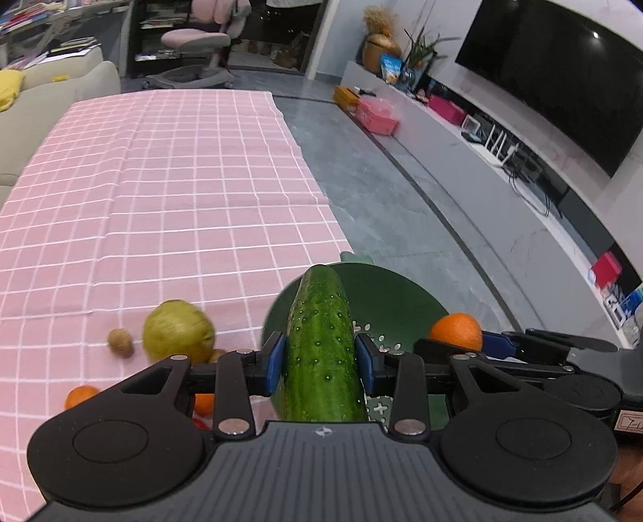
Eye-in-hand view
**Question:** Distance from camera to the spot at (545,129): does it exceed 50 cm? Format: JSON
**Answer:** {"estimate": true}

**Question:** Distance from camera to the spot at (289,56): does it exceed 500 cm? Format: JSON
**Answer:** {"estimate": false}

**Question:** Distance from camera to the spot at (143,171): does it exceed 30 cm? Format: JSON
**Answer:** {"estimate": true}

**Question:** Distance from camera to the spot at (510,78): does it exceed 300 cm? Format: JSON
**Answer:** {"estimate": false}

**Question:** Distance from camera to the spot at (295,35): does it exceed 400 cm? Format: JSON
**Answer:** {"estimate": false}

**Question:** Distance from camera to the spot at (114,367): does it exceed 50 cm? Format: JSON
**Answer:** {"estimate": false}

